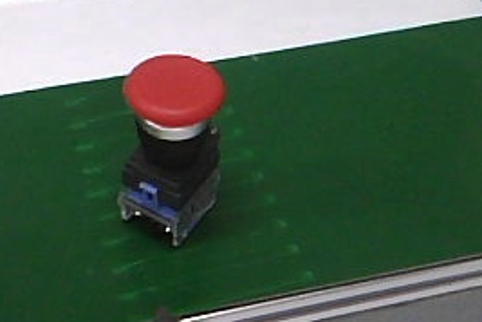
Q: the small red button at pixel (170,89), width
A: Approximately 3.8 cm.
